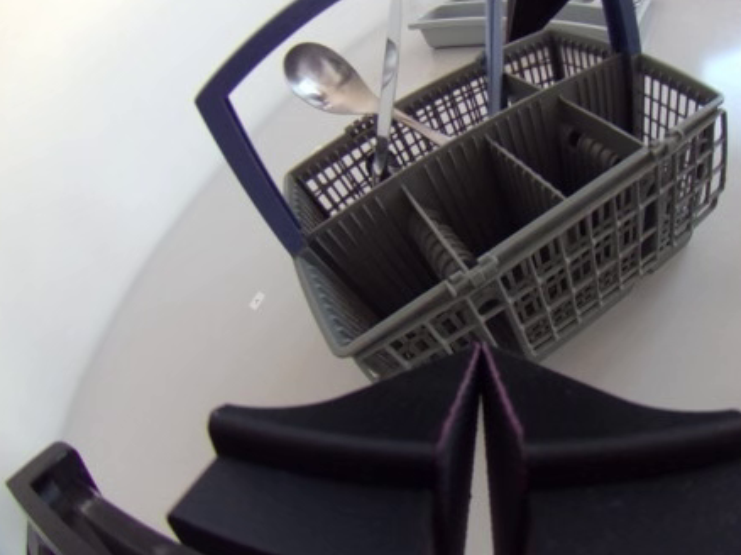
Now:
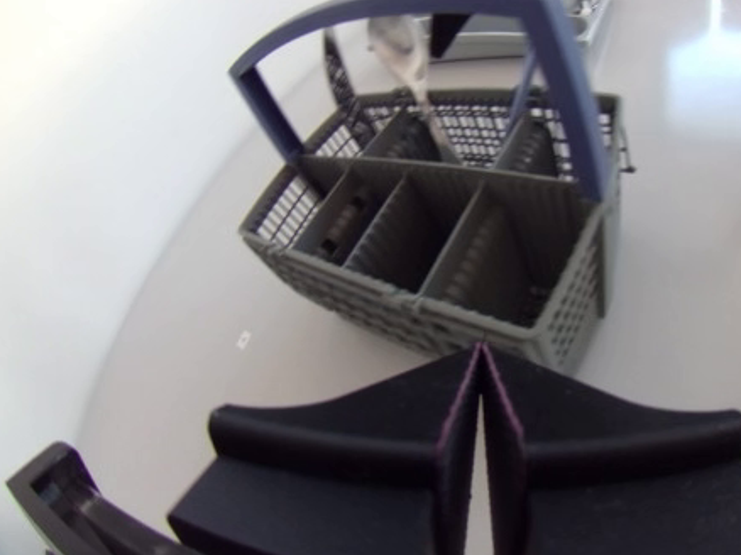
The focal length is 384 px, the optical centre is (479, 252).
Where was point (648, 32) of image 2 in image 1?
[687, 34]
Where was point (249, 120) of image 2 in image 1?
[281, 93]
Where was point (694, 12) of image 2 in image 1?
[732, 17]
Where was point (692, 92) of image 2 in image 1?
[729, 93]
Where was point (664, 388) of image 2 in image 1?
[690, 381]
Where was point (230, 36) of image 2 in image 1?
[268, 8]
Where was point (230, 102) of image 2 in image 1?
[263, 73]
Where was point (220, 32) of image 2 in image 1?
[258, 4]
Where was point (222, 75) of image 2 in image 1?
hidden
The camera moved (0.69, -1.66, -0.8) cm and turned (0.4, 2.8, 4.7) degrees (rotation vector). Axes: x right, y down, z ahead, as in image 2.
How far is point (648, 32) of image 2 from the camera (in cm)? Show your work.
Same point in image 1: (687, 34)
Lens distortion: too large to triangulate
Depth ≈ 45.5 cm
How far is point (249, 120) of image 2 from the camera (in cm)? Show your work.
Same point in image 1: (281, 93)
Lens distortion: too large to triangulate
Depth ≈ 64.5 cm
